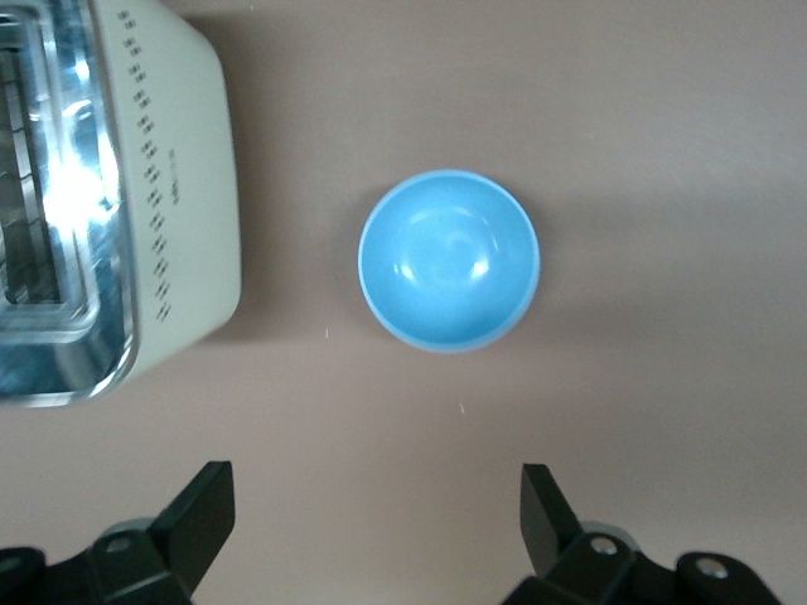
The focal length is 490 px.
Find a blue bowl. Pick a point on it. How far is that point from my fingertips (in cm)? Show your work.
Where the fingertips would meet: at (376, 492), depth ≈ 16.4 cm
Blue bowl: at (449, 257), depth ≈ 40.2 cm
Forward = object depth − fingertip depth = 40.2 − 16.4 = 23.8 cm
Right of the fingertips ≈ 4.5 cm
Down from the fingertips ≈ -10.3 cm
Straight-line distance = √(forward² + right² + down²) = √(23.8² + 4.5² + (-10.3)²) = 26.3 cm
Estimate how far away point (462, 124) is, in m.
0.39
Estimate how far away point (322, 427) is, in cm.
45.3
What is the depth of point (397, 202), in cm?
37.1
